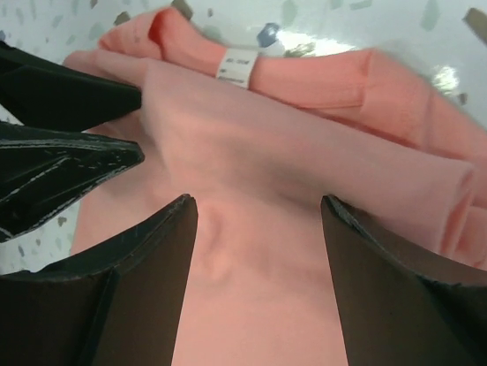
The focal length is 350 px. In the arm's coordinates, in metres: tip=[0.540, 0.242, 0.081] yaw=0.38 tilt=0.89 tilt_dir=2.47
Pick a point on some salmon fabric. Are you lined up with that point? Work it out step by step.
Salmon fabric: pixel (369, 136)
Where the gripper would land if lowered straight down: (286, 189)
Gap right in the image ~ 0.039 m
Gap up in the image ~ 0.028 m
Image right, in the arm's axes = (cos(yaw), sin(yaw)) = (cos(0.38), sin(0.38)) = (0.929, 0.371)
Image up, in the arm's axes = (-sin(yaw), cos(yaw)) = (-0.371, 0.929)
Move = gap right * image right + gap up * image up = 0.039 * (0.929, 0.371) + 0.028 * (-0.371, 0.929) = (0.026, 0.040) m
Target = tip + move = (0.540, 0.242) + (0.026, 0.040) = (0.566, 0.282) m
Distance to move = sqrt(0.026**2 + 0.040**2) = 0.048 m
Lined up (within 0.02 m)? 0.048 >= 0.02, so no
